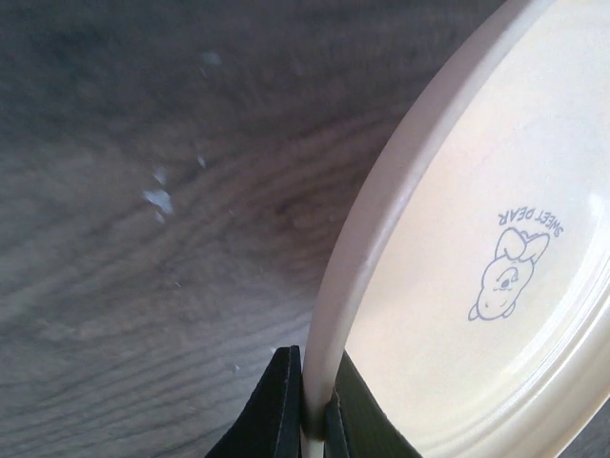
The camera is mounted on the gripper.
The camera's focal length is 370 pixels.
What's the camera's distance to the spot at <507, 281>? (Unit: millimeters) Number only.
134
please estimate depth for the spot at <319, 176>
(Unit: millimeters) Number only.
236
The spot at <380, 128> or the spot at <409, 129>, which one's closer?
spot at <409, 129>
